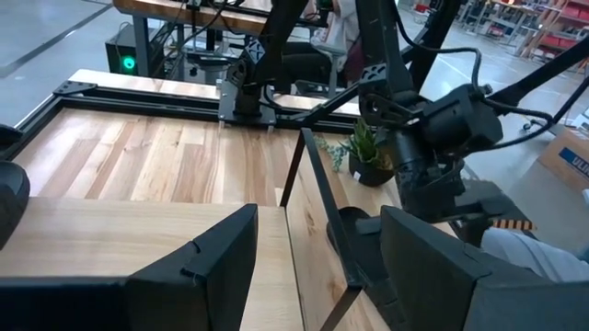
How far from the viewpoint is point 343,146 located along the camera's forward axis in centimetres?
59.3

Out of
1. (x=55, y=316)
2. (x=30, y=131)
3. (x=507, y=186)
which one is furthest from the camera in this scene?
(x=507, y=186)

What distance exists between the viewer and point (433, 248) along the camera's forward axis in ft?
0.234

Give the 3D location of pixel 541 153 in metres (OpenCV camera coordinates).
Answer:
(2.700, -0.165, 3.246)

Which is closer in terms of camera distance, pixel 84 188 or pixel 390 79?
pixel 390 79

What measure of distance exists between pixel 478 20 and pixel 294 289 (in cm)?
617.3

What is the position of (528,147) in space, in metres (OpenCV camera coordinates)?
(2.609, -0.230, 3.312)

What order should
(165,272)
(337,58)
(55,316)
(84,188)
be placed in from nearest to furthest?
(55,316) < (165,272) < (84,188) < (337,58)

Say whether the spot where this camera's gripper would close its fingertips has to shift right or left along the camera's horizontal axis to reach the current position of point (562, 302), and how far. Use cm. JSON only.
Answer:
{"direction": "right", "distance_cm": 2.6}

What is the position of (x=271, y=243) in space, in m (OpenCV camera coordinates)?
(-0.033, 0.097, 0.386)

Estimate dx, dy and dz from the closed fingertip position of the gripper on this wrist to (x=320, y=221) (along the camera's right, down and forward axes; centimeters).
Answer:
(1.4, 3.3, 18.2)

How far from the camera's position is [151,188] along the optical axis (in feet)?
1.560

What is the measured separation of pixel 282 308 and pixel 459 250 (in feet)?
0.946

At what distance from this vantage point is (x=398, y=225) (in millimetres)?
88

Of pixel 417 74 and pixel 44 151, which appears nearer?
pixel 44 151

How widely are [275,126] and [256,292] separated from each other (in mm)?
434

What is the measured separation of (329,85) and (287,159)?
163.8cm

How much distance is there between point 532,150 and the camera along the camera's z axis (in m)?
3.265

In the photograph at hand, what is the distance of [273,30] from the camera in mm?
562

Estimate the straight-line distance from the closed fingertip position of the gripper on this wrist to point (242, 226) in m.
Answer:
0.035

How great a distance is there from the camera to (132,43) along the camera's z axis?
1.893 meters

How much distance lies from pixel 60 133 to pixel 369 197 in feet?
1.902

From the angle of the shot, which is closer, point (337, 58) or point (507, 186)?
point (337, 58)

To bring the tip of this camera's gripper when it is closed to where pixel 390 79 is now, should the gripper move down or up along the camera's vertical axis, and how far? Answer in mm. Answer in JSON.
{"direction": "up", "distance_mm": 134}

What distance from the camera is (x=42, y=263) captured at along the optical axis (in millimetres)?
302

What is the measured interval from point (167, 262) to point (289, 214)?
36.5 cm

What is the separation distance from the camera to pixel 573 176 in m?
2.728
